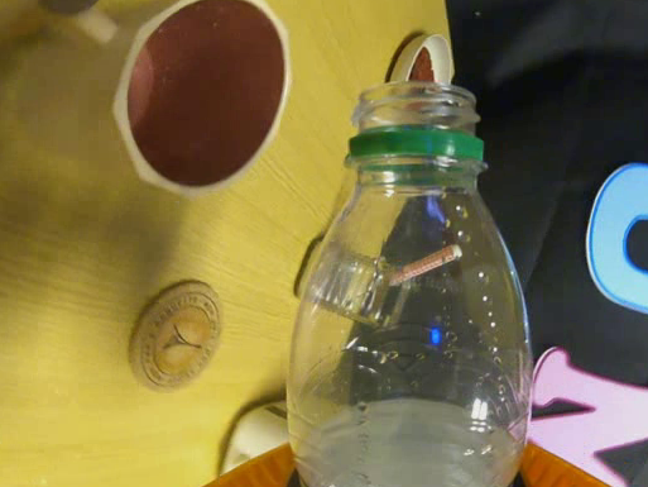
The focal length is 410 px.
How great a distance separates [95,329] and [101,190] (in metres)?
0.10

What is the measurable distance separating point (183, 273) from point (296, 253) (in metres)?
0.16

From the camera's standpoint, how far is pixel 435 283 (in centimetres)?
8.5

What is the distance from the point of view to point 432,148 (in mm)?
87

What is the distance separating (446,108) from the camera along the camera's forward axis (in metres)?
0.09

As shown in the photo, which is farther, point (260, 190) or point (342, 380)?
point (260, 190)

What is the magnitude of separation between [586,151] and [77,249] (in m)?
0.77

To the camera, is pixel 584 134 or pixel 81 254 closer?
pixel 81 254

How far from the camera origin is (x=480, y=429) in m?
0.08

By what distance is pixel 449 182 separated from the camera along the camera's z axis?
0.09 m

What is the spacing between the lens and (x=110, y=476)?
23.7 cm

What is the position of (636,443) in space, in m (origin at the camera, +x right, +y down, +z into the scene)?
(0.502, 0.385, 0.465)

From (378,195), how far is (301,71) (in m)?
0.32

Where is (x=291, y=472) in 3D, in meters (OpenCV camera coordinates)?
(-0.014, 0.079, 0.109)

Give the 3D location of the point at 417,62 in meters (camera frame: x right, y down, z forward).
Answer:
(0.123, -0.307, 0.545)

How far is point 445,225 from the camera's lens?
0.09 m

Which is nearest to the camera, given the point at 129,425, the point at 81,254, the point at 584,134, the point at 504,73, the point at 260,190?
the point at 81,254

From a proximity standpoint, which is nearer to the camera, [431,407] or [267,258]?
[431,407]

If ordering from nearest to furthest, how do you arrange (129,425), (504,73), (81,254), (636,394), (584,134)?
1. (81,254)
2. (129,425)
3. (636,394)
4. (584,134)
5. (504,73)

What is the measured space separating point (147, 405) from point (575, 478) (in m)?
0.29

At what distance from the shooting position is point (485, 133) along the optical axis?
71.5cm

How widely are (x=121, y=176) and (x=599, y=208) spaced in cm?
69.2

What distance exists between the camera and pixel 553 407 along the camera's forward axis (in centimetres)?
53.7
